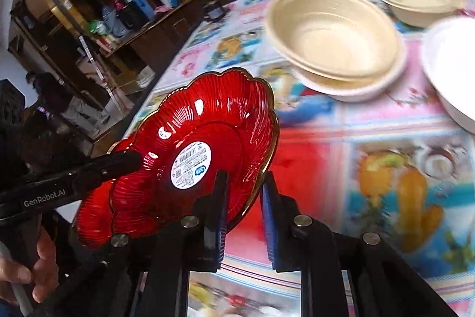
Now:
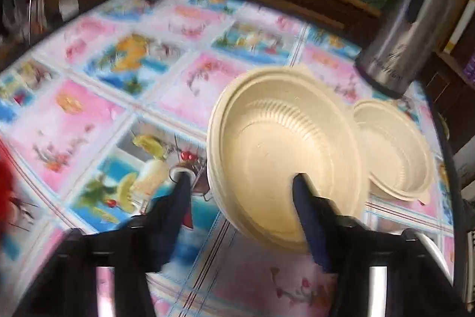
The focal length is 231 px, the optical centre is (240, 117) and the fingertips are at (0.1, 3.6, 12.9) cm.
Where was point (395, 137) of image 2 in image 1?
out of view
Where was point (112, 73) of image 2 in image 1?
[226, 61]
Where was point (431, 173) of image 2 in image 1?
out of view
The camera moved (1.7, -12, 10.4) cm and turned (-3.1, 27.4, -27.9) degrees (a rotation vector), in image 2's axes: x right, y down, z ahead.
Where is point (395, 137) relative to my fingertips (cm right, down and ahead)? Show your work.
In image 1: out of view, so can't triangulate
Estimated depth ≈ 27.7 cm
Right of the camera ≈ 22.5 cm
Down from the camera ≈ 2.9 cm
From the fingertips = (right, down, depth) − fingertips = (22.5, 2.9, 27.7) − (0.1, 3.6, 12.9) = (22.4, -0.7, 14.8) cm
Between the fingers? no
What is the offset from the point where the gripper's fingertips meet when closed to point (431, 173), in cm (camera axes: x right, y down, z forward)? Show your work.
In image 1: out of view, so can't triangulate
Estimated depth ≈ 20.7 cm
Right of the camera ≈ 23.9 cm
Down from the camera ≈ 6.9 cm
From the fingertips = (right, down, depth) − fingertips = (23.9, 6.9, 20.7) − (0.1, 3.6, 12.9) = (23.8, 3.3, 7.8) cm
Between the fingers? no
